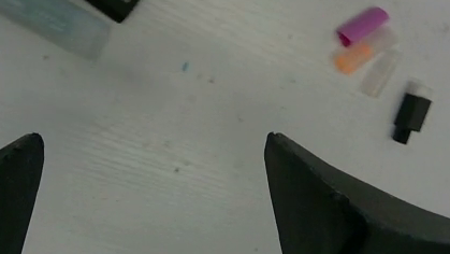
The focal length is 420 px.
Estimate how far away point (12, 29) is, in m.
0.221
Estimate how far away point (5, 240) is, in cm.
11.6
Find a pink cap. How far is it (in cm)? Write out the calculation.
Pixel: (373, 17)
Edge pixels: (340, 39), (383, 11)
Apparent span = √((383 - 340)² + (39 - 11)²) = 51 px
True span ≈ 3.2 cm
Distance = focal length × true span / apparent span = 420 × 3.2 / 51 = 26.4 cm
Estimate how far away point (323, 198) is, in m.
0.096
